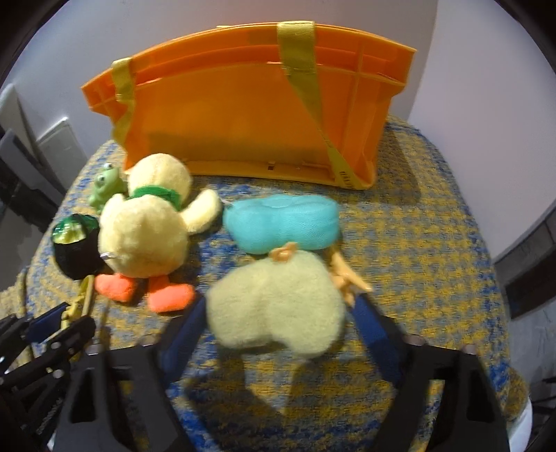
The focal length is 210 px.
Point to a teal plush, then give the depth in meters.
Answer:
[281,223], 0.130 meters

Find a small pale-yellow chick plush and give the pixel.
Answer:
[278,313]

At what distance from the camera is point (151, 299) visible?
122 mm

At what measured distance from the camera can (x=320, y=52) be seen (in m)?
0.098

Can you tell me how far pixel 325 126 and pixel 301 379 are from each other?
180 millimetres

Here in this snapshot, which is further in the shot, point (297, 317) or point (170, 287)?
point (170, 287)

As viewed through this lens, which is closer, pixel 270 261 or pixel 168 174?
pixel 270 261

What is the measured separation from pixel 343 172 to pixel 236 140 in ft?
0.327

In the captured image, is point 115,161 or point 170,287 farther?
point 115,161

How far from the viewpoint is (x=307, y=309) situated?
90 millimetres

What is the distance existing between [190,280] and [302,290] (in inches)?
3.58

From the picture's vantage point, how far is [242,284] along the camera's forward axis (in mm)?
97

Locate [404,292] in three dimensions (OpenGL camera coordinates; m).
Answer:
(0.091, -0.045, -0.135)

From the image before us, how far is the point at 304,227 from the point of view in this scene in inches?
4.99

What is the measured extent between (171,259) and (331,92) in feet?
0.525

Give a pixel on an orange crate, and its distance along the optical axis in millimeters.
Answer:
(243, 115), 154 millimeters

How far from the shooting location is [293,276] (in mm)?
95

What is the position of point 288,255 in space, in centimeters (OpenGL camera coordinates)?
(0.4, -1.1, -10.0)

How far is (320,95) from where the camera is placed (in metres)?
0.121

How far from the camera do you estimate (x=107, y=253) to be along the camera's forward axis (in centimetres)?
10.4
